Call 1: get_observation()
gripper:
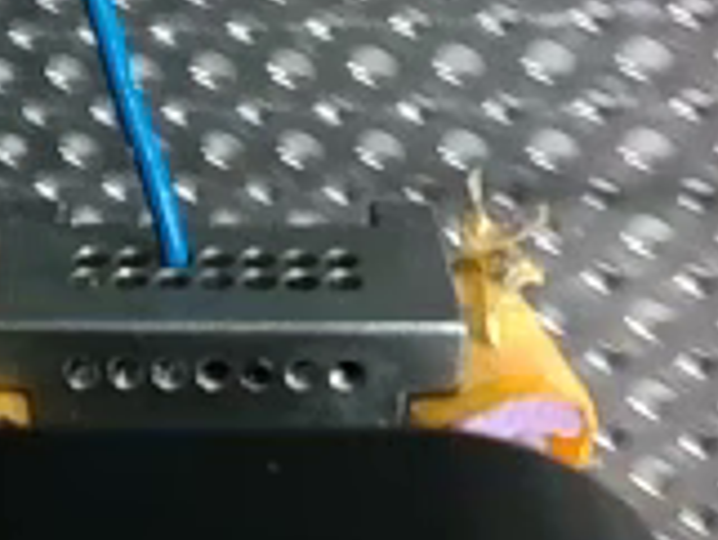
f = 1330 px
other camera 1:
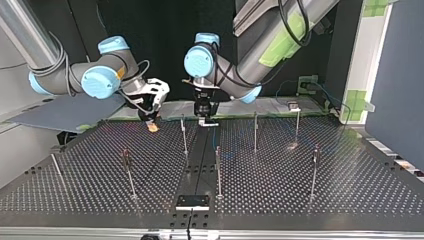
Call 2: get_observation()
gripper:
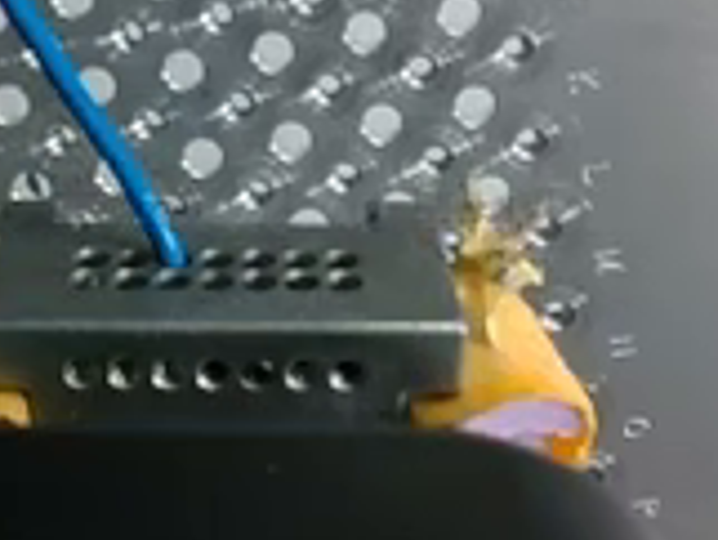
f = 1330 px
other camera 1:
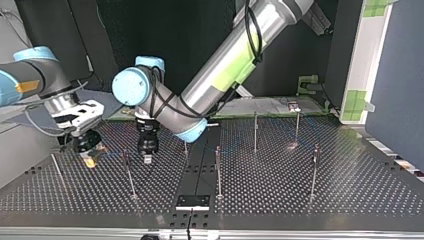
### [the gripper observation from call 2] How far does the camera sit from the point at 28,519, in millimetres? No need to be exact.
Roughly 81 millimetres.

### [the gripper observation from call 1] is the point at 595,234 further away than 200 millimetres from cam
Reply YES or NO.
YES.

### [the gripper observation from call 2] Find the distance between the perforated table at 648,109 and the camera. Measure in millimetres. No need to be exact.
Somewhere near 290 millimetres.

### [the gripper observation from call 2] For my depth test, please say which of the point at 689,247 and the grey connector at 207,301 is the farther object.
The point at 689,247 is farther.

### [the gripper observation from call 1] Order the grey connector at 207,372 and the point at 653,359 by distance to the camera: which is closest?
That's the grey connector at 207,372.

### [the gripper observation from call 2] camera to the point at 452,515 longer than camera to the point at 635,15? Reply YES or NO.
NO.

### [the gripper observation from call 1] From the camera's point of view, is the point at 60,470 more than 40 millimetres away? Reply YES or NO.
YES.

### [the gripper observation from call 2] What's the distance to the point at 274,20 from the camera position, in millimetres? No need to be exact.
Close to 285 millimetres.

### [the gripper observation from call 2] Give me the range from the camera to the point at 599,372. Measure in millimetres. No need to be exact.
The point at 599,372 sits about 310 millimetres away.

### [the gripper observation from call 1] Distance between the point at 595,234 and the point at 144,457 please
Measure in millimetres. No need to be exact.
Close to 242 millimetres.

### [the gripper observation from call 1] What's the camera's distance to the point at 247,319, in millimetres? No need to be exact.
Estimated at 119 millimetres.

